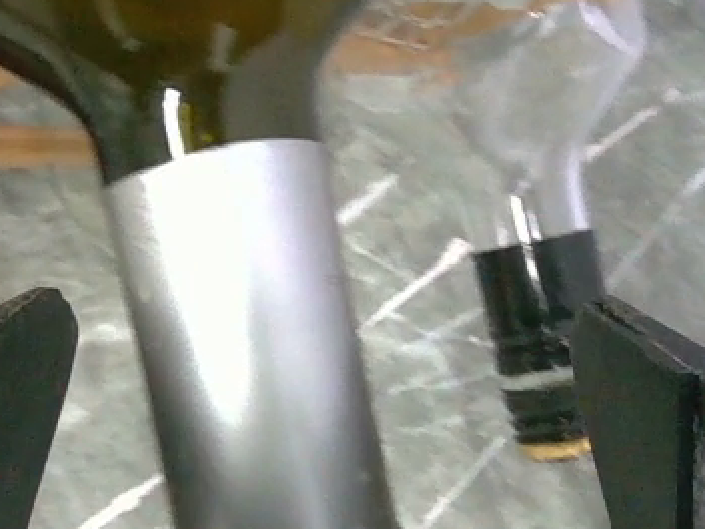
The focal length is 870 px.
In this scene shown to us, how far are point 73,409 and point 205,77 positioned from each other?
0.246m

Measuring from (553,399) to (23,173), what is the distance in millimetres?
218

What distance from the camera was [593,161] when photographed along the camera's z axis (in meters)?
0.372

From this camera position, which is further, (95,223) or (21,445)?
(95,223)

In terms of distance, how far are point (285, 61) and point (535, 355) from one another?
112 mm

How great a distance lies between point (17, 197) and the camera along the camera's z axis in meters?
0.319

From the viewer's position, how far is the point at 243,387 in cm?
10.2

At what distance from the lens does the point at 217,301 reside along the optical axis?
102 millimetres

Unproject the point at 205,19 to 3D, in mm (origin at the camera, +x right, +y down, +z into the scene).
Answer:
(-17, -29, 100)

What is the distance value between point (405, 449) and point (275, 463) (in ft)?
0.825

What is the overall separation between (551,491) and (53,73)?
0.990ft

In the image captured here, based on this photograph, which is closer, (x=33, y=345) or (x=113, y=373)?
(x=33, y=345)

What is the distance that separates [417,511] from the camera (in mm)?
346

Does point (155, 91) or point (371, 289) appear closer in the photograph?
point (155, 91)

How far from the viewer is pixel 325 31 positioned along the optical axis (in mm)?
109

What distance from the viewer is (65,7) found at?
100 millimetres

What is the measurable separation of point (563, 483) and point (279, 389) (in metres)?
0.285

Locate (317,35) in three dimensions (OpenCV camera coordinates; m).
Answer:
(-0.004, -0.029, 0.109)

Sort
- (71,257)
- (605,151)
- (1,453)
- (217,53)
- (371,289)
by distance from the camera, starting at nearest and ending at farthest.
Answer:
(217,53)
(1,453)
(71,257)
(371,289)
(605,151)

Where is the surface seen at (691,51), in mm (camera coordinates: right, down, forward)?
(154, -97, 386)

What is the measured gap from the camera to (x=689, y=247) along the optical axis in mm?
380

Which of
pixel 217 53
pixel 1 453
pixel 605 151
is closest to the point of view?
pixel 217 53

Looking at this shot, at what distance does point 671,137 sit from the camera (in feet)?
1.251
